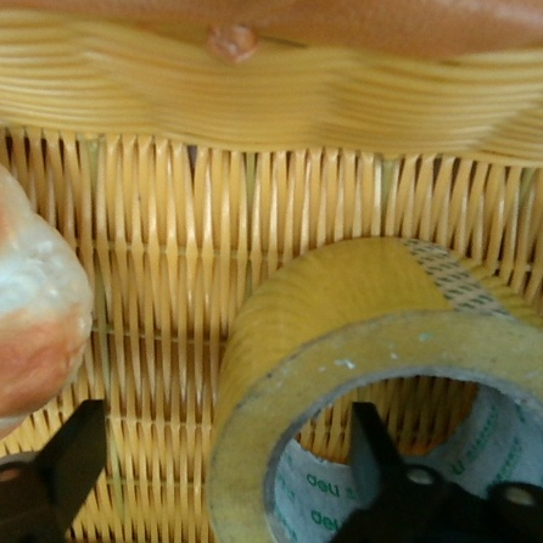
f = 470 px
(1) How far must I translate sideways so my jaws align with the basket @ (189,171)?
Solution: Left: 0.4 inches.
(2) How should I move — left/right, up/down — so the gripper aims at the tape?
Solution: Right: 1.4 inches, up: 2.1 inches.
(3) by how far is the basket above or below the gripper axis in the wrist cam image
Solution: Up: 3.5 inches.
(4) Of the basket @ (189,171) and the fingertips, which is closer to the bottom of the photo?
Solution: The fingertips.
